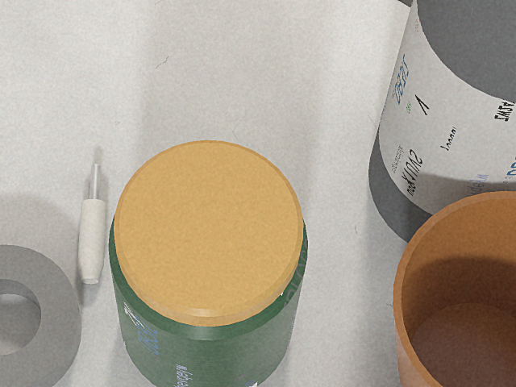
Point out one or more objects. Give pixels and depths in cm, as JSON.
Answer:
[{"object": "jar", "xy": [207, 265], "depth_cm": 49.2}]

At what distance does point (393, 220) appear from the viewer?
0.611 metres

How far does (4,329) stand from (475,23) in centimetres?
25.2

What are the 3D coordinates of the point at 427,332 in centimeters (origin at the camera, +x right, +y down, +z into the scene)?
(7.0, 5.8, 59.9)

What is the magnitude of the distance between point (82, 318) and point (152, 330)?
96mm

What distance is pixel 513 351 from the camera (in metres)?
0.597

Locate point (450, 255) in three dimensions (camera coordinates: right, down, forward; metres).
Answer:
(0.075, 0.024, 0.561)

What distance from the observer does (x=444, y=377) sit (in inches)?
23.28

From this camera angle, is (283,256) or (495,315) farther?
(495,315)

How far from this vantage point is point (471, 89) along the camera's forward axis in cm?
48.0

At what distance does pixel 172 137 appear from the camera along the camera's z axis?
0.633 m

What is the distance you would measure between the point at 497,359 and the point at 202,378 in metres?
0.128

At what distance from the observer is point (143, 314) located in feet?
1.654

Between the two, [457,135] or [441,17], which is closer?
[441,17]

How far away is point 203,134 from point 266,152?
0.095ft

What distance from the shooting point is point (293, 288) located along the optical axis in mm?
510

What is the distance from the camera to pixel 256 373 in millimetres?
564
